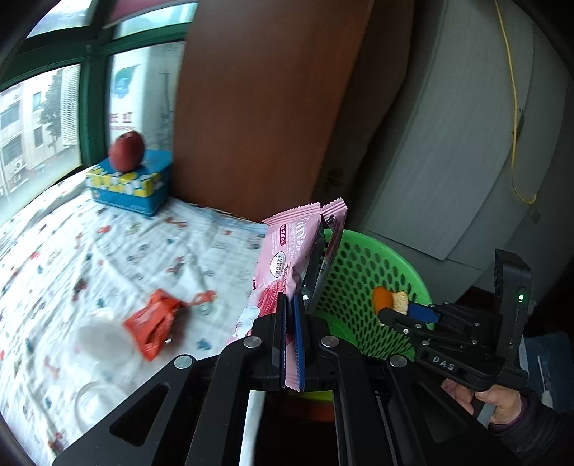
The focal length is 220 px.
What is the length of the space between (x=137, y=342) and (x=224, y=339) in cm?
11.5

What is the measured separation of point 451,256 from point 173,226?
35.46 inches

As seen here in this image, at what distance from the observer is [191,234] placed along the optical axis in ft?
1.272

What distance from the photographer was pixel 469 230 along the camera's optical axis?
58.5cm

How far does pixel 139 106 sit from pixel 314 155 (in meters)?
0.819

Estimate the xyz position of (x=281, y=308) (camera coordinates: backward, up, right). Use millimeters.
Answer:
(-104, -32, -2)

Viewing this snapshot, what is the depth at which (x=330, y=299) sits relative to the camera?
50.7 cm

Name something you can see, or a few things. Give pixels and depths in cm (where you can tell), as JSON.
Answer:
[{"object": "wooden cabinet", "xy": [266, 107], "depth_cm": 31.0}, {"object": "crumpled red wrapper", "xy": [154, 323], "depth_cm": 22.3}, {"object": "clear plastic cup", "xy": [104, 341]}, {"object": "green perforated trash basket", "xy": [362, 287], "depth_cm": 45.9}, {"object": "red apple", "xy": [126, 150], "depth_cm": 32.8}, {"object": "blue tissue box", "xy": [129, 186], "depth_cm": 34.4}]

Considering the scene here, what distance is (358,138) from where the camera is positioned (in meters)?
0.587

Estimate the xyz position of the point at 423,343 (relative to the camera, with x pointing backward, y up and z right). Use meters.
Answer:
(-0.144, -0.083, 0.114)

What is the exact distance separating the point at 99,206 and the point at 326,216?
0.543 metres

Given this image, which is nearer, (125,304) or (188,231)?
(125,304)

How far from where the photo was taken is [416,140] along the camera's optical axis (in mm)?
469

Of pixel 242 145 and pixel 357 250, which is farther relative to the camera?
pixel 357 250

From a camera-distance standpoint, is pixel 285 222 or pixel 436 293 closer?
pixel 285 222

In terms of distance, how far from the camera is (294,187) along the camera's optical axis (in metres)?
0.393

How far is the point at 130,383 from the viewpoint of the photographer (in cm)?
17.7

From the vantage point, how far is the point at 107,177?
0.339 metres
